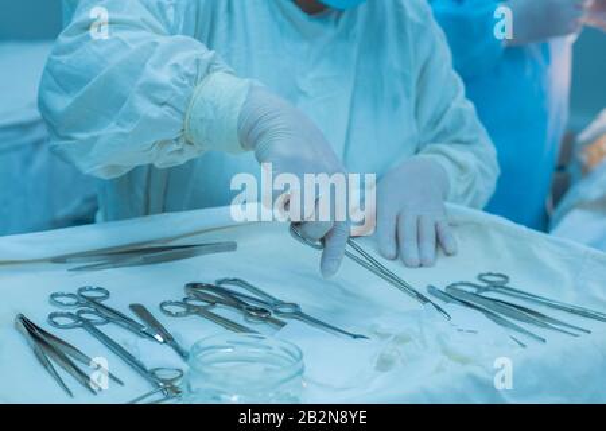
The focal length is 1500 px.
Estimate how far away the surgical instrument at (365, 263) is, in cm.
139.0
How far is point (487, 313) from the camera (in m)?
1.290
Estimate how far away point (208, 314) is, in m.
1.262
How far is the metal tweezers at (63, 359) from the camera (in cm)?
116.9
